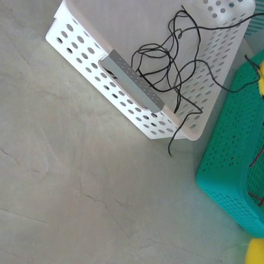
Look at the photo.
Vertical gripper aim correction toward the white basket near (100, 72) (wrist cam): up
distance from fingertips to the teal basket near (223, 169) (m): 0.306
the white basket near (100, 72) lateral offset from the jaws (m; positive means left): 0.017
